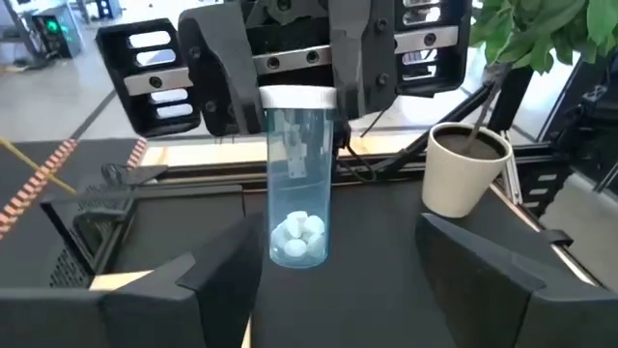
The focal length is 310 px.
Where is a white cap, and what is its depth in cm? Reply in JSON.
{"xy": [282, 96], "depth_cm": 9.9}
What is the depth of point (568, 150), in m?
0.744
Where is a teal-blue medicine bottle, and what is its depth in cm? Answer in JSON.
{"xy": [299, 105], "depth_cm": 9.9}
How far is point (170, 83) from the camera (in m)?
0.161
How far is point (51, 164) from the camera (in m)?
2.109
